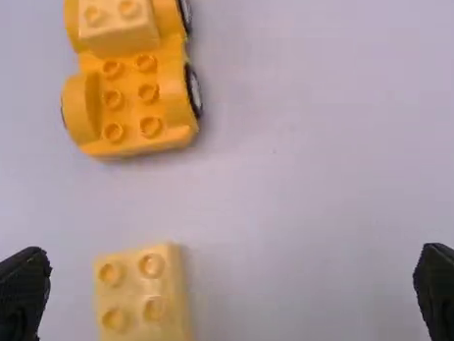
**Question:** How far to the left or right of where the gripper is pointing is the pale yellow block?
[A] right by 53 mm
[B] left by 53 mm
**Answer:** [B] left by 53 mm

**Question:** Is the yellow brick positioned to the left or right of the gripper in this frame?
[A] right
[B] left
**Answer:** [B] left

